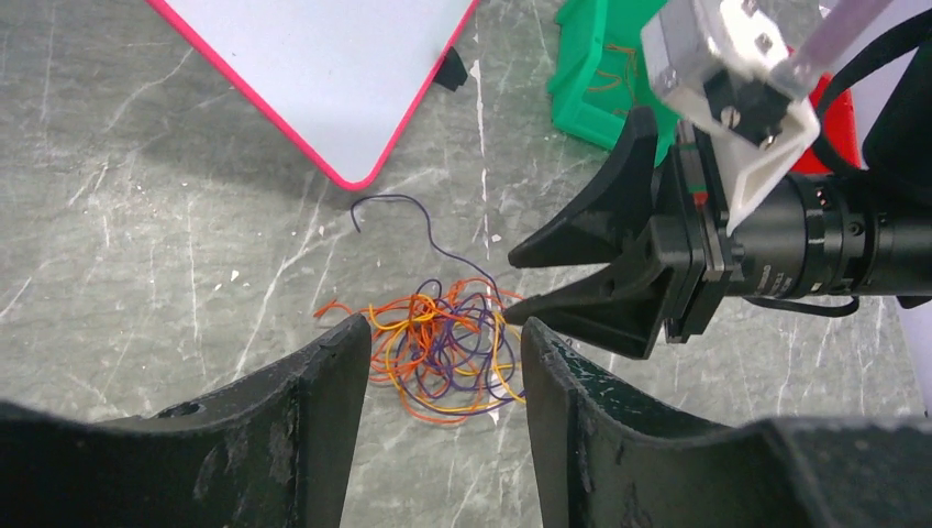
How far is the whiteboard at pixel [331, 61] from the end of the gripper fingers? Report lengths in cm. No need to be exact. Number only.

24

Is the green plastic bin at pixel [587, 76] rightward of where the gripper currently is? (Y/N)

Y

